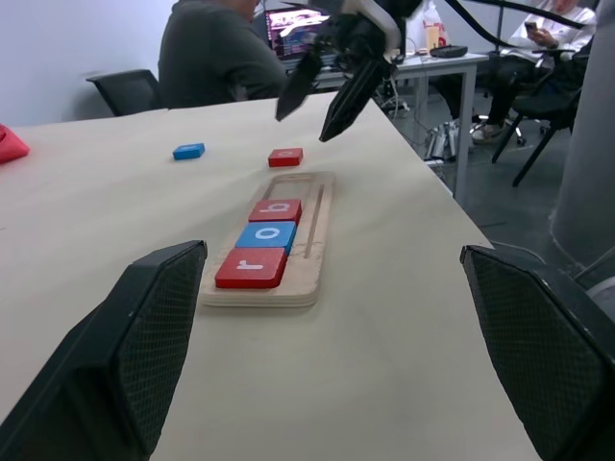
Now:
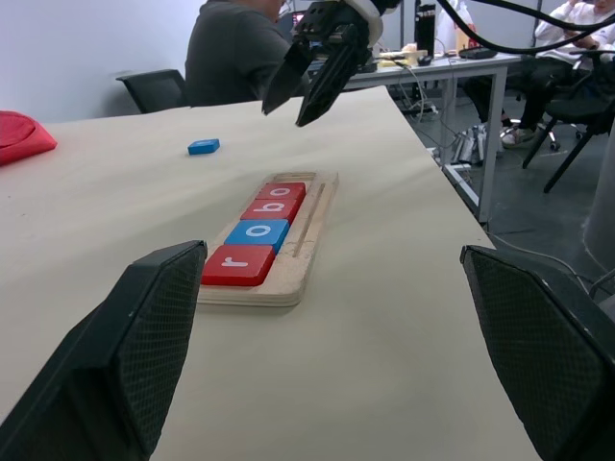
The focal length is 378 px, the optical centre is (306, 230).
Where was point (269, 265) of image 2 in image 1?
[283, 267]
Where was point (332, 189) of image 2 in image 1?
[331, 190]
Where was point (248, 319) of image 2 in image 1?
[268, 322]
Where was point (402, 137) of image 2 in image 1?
[390, 137]
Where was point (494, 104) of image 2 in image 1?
[465, 101]
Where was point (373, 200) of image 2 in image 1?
[371, 199]
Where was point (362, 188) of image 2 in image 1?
[359, 188]
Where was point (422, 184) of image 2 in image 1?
[416, 183]
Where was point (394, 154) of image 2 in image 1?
[385, 153]
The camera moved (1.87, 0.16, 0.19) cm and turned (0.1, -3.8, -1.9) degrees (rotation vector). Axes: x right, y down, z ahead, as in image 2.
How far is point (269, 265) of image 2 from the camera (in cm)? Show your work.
Same point in image 1: (283, 267)
Lens distortion: small
With the camera's turn undone = (283, 267) rotated by (-0.1, 3.8, 1.9) degrees = (307, 267)
Disparity in x = 307 - 269 = 38 px
Pixels from centre = 307 - 306 = 1 px
Depth = (focal length * move right - pixels from centre * move ahead) / disparity = (378 * 1.87 - 1 * 0.19) / 38 = (706.86 - 0.19) / 38 = 706.67 / 38 = 18.6 cm
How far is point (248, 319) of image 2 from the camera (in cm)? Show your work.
Same point in image 1: (268, 322)
Lens distortion: small
With the camera's turn undone = (268, 322) rotated by (-0.1, 3.8, 1.9) degrees = (290, 321)
Disparity in x = 290 - 248 = 42 px
Pixels from centre = 290 - 306 = -16 px
Depth = (focal length * move right - pixels from centre * move ahead) / disparity = (378 * 1.87 - (-16) * 0.19) / 42 = (706.86 - (-3.04)) / 42 = 709.9 / 42 = 16.9 cm
